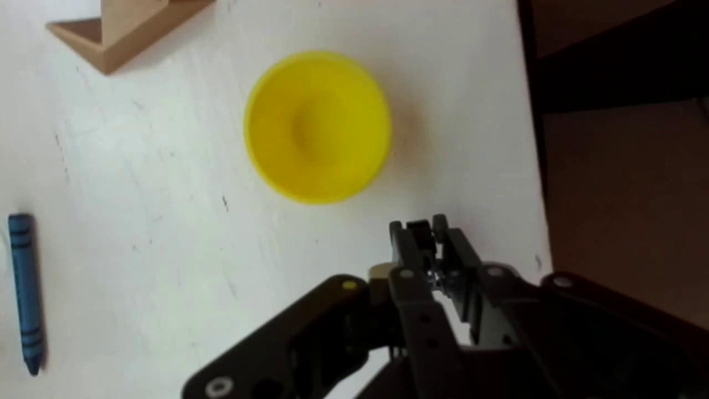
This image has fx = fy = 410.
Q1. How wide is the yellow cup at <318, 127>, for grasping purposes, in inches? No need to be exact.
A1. 2 in

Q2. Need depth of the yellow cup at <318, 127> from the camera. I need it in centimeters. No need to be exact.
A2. 19 cm

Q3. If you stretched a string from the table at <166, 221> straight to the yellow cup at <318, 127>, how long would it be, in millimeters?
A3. 91 mm

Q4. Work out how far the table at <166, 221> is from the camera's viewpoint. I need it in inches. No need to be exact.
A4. 8 in

